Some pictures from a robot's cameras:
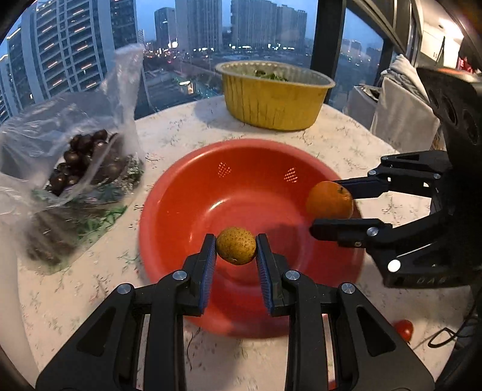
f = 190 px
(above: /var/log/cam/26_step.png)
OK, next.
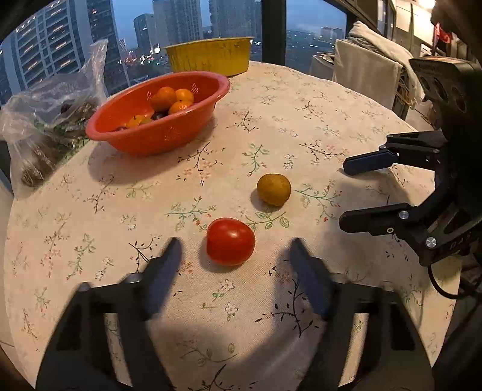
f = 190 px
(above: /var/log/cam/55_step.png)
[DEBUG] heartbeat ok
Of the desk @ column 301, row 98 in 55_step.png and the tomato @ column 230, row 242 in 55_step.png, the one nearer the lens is the tomato.
